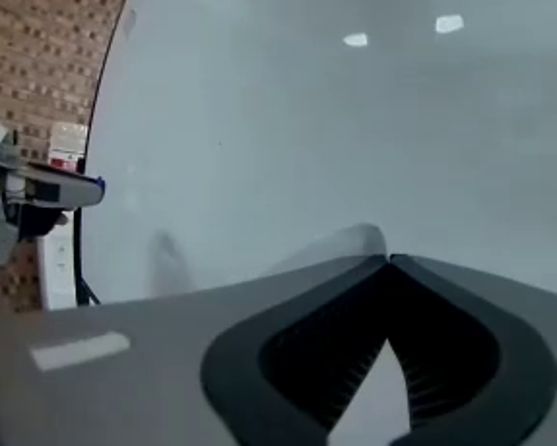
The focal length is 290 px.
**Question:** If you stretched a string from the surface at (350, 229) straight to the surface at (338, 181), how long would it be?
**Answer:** 38 mm

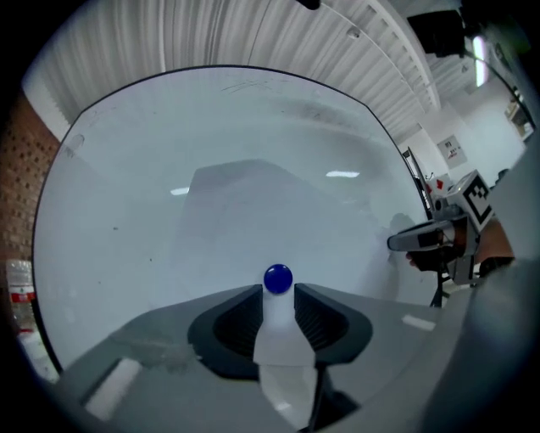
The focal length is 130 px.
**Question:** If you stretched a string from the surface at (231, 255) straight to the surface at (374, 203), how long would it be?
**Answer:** 245 mm

